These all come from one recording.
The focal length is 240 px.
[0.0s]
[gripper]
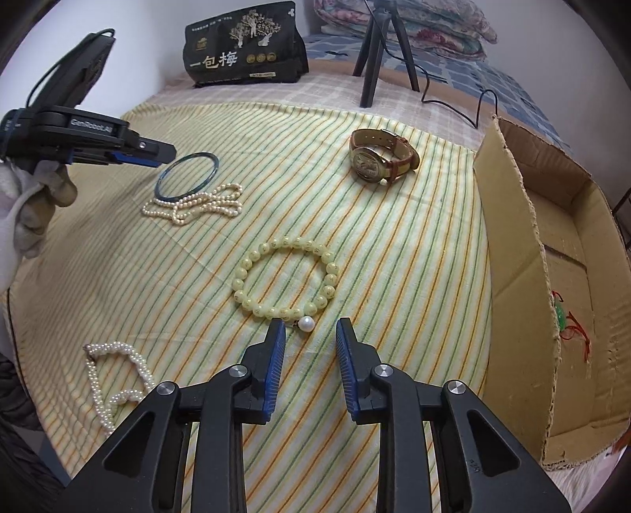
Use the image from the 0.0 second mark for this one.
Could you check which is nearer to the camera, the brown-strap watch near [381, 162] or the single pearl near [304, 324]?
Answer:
The single pearl
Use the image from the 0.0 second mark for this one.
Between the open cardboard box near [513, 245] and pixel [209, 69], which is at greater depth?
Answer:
Pixel [209, 69]
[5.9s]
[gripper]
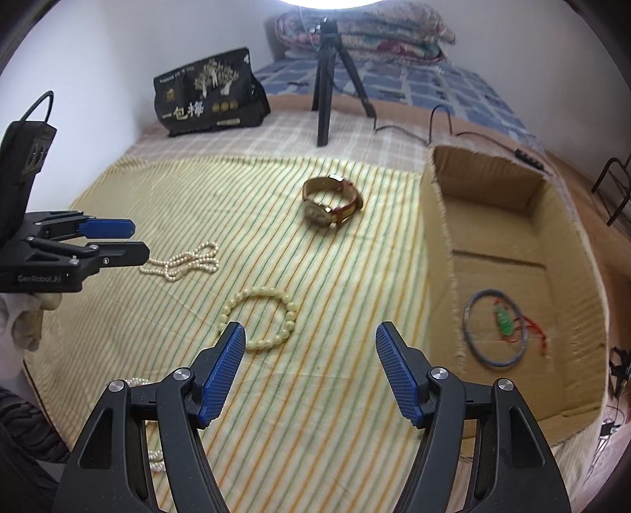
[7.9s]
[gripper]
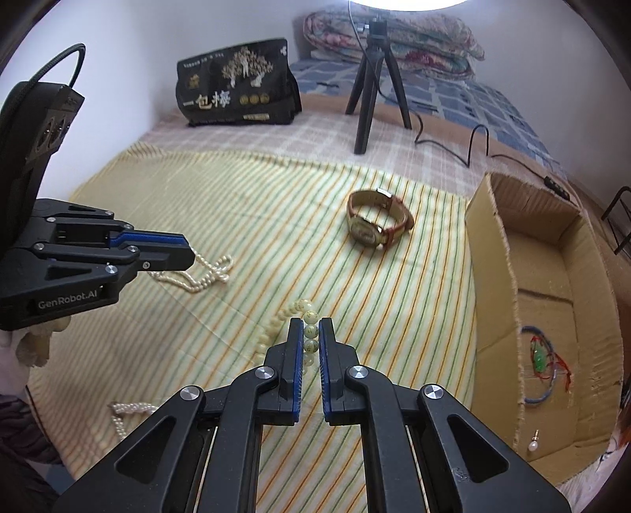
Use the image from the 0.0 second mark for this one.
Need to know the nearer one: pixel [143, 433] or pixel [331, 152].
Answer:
Pixel [143, 433]
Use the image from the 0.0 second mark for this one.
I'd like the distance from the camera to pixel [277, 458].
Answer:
3.8 inches
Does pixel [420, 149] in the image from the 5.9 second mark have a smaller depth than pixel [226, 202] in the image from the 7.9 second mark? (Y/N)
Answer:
N
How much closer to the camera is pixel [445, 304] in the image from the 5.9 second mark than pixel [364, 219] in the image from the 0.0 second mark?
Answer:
1.2 inches
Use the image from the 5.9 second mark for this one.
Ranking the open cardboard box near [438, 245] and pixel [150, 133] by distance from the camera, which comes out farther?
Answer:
Pixel [150, 133]
